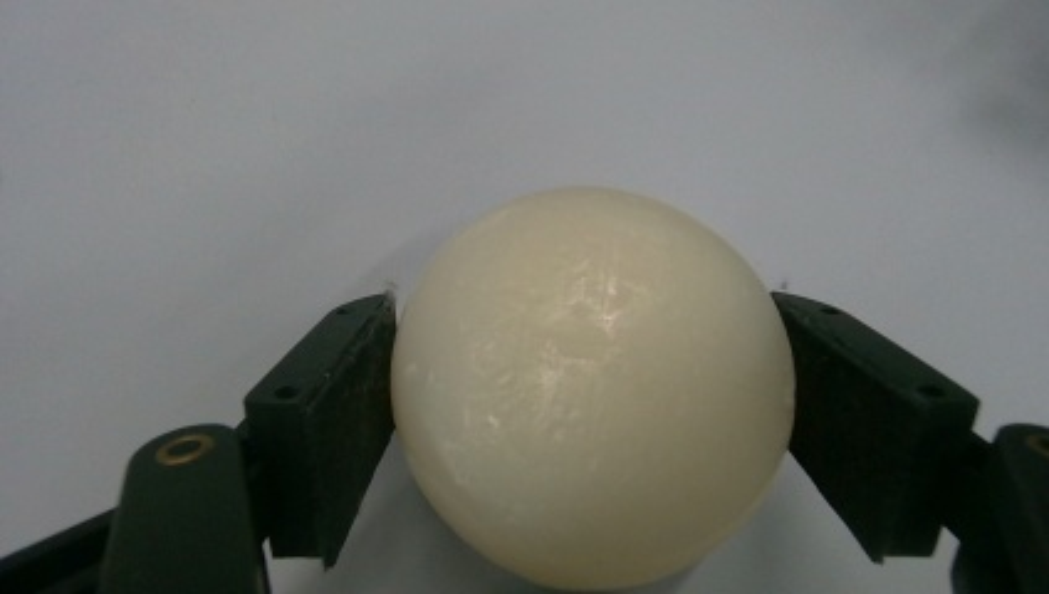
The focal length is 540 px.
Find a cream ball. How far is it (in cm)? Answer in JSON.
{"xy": [595, 365], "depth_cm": 7.2}
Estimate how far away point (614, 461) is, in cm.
6.8
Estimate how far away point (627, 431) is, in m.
0.069
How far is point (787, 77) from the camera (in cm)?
15.7
